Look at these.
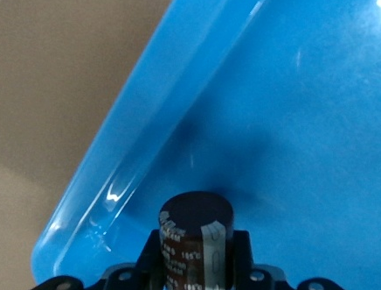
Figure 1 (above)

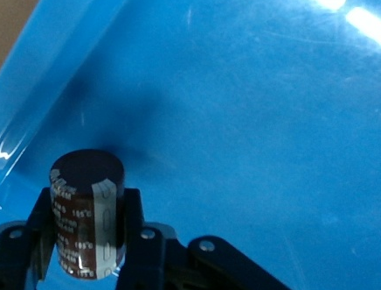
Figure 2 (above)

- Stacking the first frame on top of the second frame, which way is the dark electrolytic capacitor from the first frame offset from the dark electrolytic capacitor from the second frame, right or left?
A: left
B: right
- B
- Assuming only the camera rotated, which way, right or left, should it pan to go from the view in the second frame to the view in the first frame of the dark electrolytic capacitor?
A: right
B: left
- B
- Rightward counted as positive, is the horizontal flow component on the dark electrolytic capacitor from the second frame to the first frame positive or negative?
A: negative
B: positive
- B
